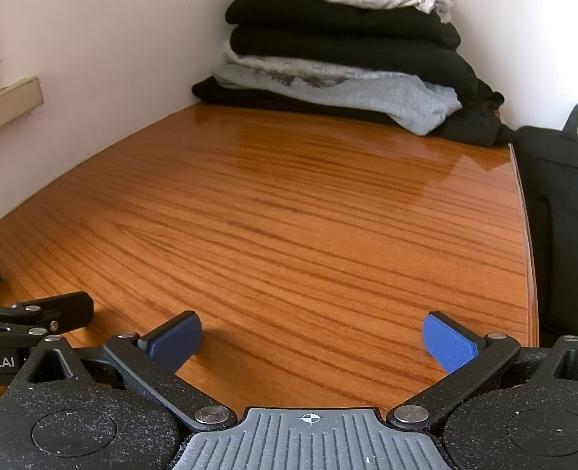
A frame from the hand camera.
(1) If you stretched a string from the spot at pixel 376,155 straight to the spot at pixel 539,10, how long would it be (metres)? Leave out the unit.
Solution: 0.500
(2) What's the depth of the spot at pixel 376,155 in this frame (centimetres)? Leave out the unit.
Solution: 29.3
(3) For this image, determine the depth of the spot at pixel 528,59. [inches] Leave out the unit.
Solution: 17.5
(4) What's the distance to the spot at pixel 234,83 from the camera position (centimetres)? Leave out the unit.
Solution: 43.1
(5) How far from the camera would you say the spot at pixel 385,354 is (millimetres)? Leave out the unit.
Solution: 139
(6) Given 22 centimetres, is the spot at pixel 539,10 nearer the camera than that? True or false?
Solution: False.
